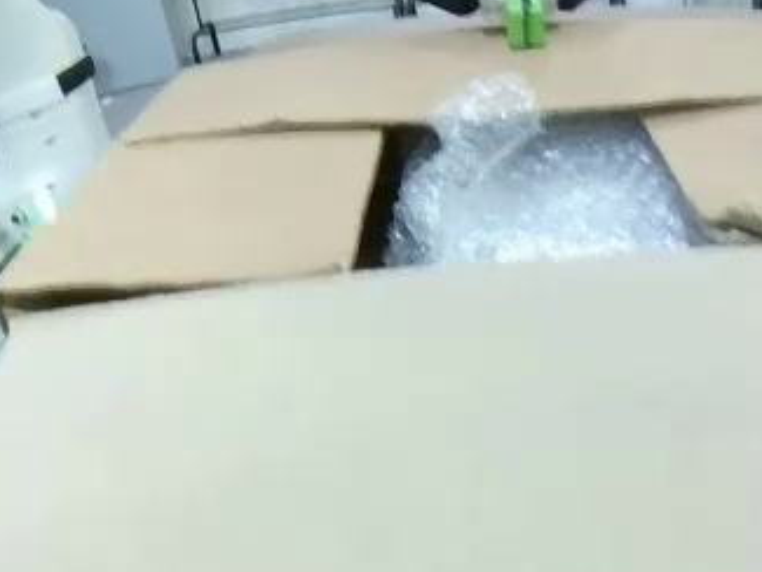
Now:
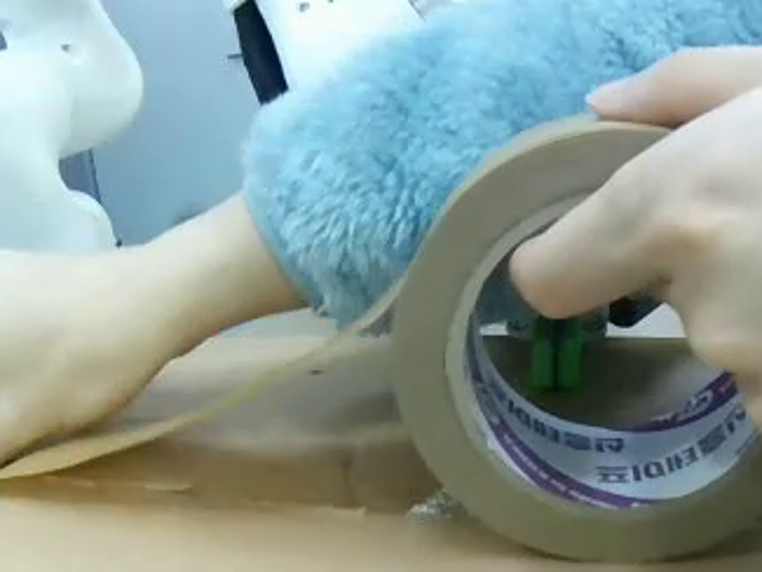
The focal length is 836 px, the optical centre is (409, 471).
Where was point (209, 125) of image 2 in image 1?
out of view
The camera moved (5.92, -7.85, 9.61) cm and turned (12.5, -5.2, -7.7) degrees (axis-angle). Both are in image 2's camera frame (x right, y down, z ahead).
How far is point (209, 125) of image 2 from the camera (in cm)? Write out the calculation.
Same point in image 1: out of view, so can't triangulate
Estimated depth ≈ 355.7 cm
